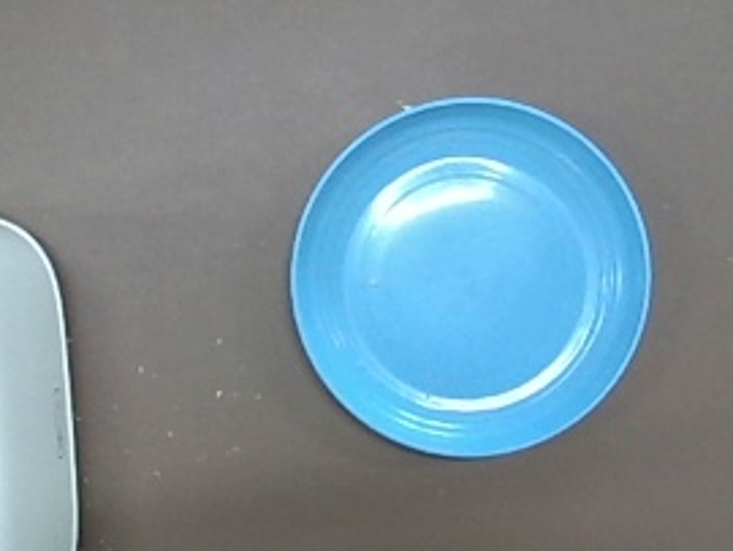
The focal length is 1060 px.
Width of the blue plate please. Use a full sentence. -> The physical width of the blue plate comes out to 7.8 in.
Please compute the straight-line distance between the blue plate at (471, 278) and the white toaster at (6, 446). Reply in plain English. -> Straight-line distance, the blue plate to the white toaster: 10.8 in.
